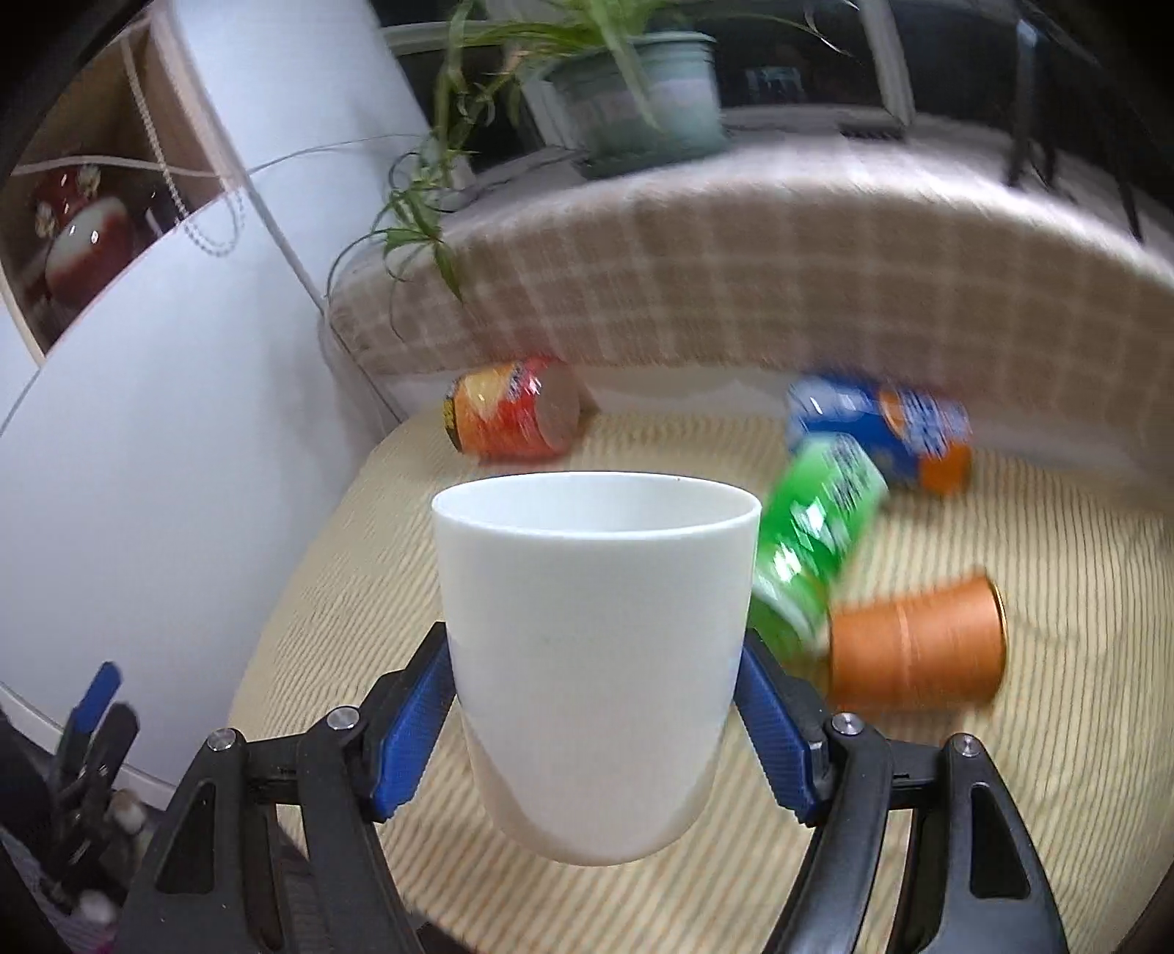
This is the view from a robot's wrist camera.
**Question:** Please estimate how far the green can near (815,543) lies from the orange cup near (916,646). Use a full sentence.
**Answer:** From the green can near (815,543) to the orange cup near (916,646) it is 76 mm.

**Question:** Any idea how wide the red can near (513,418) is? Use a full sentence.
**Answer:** The physical width of the red can near (513,418) comes out to 90 mm.

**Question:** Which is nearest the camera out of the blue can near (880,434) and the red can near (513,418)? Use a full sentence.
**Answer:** The blue can near (880,434) and the red can near (513,418) differ in depth, and the closer of them is the blue can.

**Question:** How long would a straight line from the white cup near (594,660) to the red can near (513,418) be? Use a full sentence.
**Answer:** From the white cup near (594,660) to the red can near (513,418) it is 317 mm.

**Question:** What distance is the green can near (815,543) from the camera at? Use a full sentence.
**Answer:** In this image, the depth of the green can near (815,543) is roughly 208 mm.

